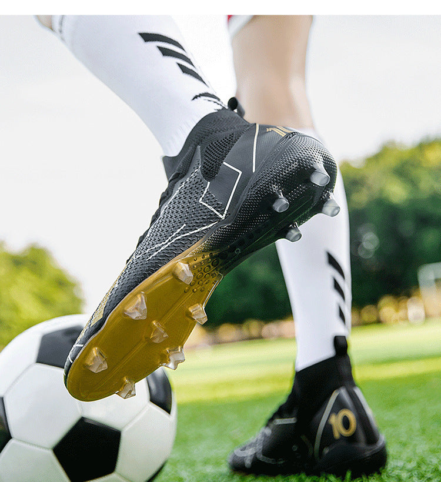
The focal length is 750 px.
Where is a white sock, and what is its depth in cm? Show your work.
Pixel: (320, 281)
Endpoints: (313, 364), (316, 134)
Span in pixels = √((316 - 313)² + (364 - 134)²) = 230 px
Real span ≈ 22.7 cm
Depth = focal length · real span / span in pixels = 750 · 22.7 / 230 = 74.0 cm
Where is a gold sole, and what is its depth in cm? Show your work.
Pixel: (146, 328)
Endpoints: (78, 398), (216, 256)
Span in pixels = √((216 - 78)² + (398 - 256)²) = 198 px
Real span ≈ 15.1 cm
Depth = focal length · real span / span in pixels = 750 · 15.1 / 198 = 57.2 cm
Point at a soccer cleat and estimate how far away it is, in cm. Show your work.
Pixel: (199, 243)
Endpoints: (74, 395), (290, 130)
Span in pixels = √((290 - 74)² + (395 - 130)²) = 342 px
Real span ≈ 26.2 cm
Depth = focal length · real span / span in pixels = 750 · 26.2 / 342 = 57.5 cm
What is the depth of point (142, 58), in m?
0.611
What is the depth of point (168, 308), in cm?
57.0
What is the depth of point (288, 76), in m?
0.768
